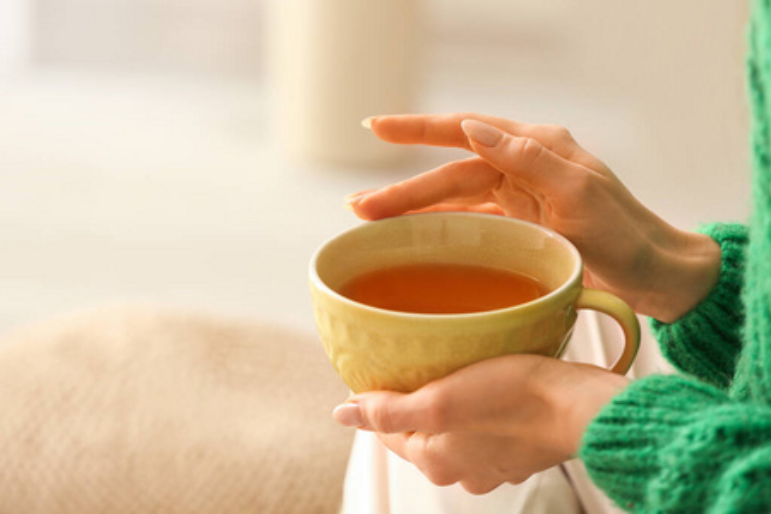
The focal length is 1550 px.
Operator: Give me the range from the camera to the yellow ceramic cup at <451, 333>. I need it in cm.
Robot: around 63.4 centimetres
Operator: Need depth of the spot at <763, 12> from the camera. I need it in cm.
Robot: around 62.3 centimetres
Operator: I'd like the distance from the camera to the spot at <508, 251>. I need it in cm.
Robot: around 70.9 centimetres
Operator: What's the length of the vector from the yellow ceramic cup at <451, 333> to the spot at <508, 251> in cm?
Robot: around 8.7 centimetres
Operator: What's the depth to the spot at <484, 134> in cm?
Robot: around 71.2 centimetres
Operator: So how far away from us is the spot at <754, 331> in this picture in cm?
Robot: around 65.4 centimetres
